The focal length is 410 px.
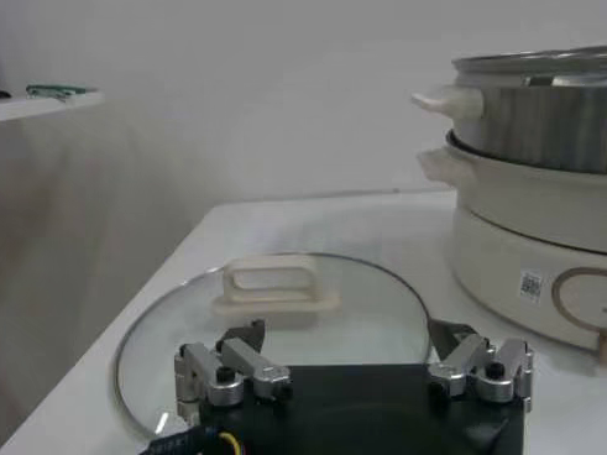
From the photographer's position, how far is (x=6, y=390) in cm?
101.4

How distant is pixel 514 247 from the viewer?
1.021ft

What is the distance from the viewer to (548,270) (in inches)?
11.47

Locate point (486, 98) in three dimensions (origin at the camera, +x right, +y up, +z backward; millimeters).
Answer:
(139, 98, -300)

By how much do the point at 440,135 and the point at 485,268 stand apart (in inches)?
15.10

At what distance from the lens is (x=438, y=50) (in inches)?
24.51

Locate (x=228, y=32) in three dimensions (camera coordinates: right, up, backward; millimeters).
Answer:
(-118, 306, -647)

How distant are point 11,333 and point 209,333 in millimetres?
796

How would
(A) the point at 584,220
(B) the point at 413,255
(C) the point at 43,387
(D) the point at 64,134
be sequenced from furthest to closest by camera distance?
(C) the point at 43,387 > (D) the point at 64,134 > (B) the point at 413,255 > (A) the point at 584,220

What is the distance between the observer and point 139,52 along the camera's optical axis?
26.47 inches

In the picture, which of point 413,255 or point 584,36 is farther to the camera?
point 584,36

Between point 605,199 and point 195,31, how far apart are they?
0.61m

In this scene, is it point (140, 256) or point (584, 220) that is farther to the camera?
point (140, 256)

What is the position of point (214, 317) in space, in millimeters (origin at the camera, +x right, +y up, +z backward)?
(-89, -91, -415)

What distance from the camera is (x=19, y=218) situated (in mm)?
816

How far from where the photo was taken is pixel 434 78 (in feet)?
2.10

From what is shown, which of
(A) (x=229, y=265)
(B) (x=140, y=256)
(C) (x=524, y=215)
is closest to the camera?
(C) (x=524, y=215)

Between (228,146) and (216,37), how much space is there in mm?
173

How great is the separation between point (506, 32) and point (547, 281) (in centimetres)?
47.4

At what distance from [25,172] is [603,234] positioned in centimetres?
89.0

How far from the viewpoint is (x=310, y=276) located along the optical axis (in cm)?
35.2

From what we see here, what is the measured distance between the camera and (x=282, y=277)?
0.36 metres

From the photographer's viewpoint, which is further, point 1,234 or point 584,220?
point 1,234
